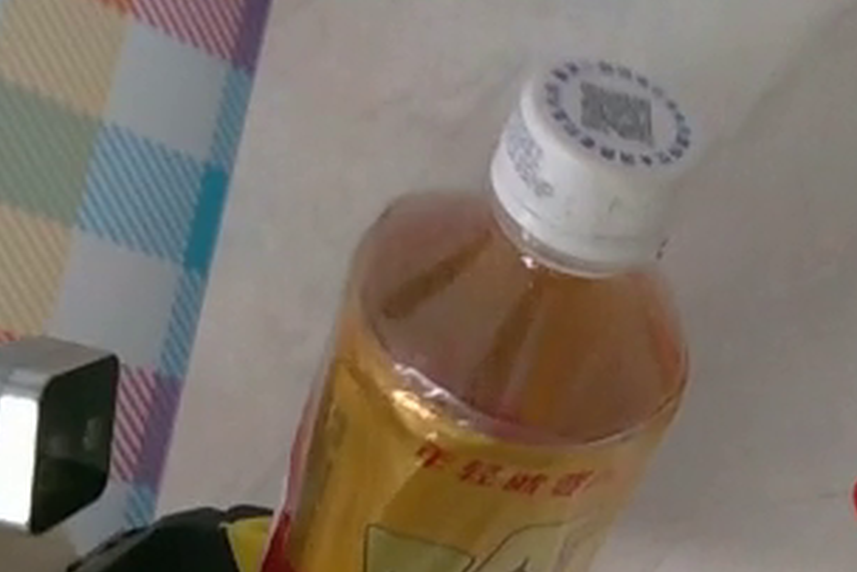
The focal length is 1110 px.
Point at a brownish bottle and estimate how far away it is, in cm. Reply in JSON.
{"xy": [494, 401], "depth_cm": 18.2}
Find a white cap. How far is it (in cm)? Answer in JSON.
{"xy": [601, 147], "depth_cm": 15.9}
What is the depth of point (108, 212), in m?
0.832
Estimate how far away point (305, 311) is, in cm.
66.1
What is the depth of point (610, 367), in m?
0.186
